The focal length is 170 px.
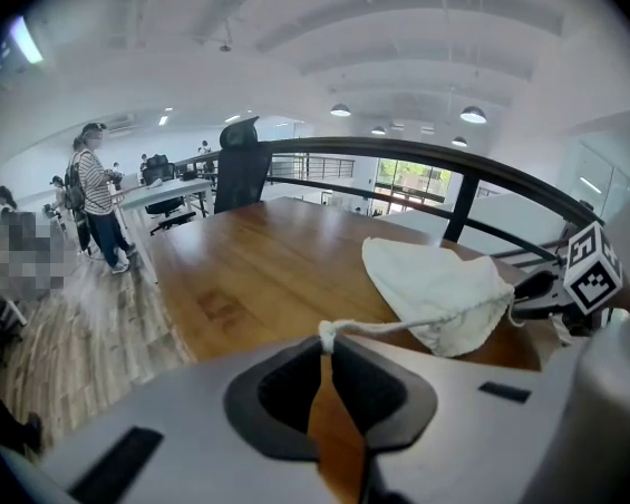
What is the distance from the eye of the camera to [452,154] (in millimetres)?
412

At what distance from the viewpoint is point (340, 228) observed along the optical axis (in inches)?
18.66

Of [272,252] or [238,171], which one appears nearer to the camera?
[272,252]

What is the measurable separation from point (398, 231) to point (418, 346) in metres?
0.388

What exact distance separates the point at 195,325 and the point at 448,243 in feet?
2.007

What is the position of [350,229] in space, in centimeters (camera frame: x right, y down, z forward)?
(10.1, -6.5, 46.7)

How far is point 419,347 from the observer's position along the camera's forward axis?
0.154m

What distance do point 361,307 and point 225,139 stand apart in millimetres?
1112

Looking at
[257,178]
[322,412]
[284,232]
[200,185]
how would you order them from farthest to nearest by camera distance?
[200,185], [257,178], [284,232], [322,412]

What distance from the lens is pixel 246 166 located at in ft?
2.677

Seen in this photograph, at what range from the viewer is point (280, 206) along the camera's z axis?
64.5 cm

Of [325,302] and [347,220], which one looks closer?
[325,302]

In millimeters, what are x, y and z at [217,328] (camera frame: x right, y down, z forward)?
(-124, 96, 187)

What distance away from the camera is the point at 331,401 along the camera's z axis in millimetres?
121

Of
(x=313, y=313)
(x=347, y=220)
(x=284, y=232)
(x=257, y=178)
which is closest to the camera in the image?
(x=313, y=313)

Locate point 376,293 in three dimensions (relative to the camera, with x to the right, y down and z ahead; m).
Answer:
(0.096, 0.066, 0.249)

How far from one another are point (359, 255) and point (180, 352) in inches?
13.28

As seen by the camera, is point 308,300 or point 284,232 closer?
point 308,300

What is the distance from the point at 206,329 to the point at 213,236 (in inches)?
11.38

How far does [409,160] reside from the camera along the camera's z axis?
0.519 m

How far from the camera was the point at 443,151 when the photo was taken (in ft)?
1.396

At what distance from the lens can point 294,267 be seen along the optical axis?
0.306 metres

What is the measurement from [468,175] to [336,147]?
53.4cm
